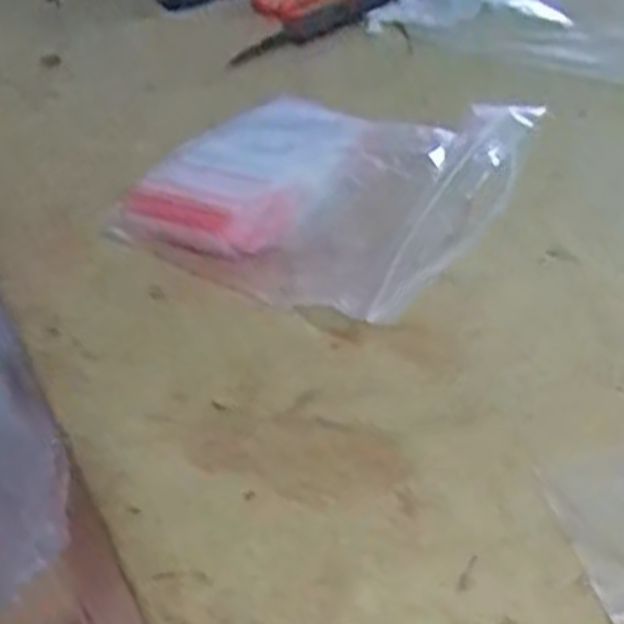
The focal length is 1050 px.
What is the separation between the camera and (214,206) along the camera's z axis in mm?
517

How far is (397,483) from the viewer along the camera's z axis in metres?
0.405

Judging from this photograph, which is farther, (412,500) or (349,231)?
(349,231)

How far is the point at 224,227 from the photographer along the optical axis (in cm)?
51.8

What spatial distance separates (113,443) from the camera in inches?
17.24

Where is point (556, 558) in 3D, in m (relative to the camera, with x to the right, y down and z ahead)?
(0.085, 0.085, 0.361)

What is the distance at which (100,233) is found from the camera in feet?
1.795

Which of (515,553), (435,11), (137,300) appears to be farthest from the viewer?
(435,11)

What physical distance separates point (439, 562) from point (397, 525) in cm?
2.4

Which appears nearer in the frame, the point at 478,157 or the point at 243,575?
the point at 243,575

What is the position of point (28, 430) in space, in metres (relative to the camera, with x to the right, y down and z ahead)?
(-0.212, 0.089, 0.801)

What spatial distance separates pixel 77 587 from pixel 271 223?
1.902 feet

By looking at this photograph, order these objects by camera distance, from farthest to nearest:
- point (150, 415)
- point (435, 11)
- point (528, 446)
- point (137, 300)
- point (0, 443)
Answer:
1. point (0, 443)
2. point (435, 11)
3. point (137, 300)
4. point (150, 415)
5. point (528, 446)

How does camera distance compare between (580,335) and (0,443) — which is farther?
(0,443)

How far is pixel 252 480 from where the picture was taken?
16.30 inches

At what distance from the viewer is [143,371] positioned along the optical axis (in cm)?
47.0

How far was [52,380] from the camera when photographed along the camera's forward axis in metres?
0.469

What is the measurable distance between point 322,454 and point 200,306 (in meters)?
0.111

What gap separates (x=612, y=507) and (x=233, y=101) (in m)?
0.415

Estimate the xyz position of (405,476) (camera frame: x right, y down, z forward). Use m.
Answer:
(0.036, 0.064, 0.407)

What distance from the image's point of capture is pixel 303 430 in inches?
17.00

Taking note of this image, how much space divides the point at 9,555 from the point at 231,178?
418mm

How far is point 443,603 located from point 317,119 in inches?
12.06
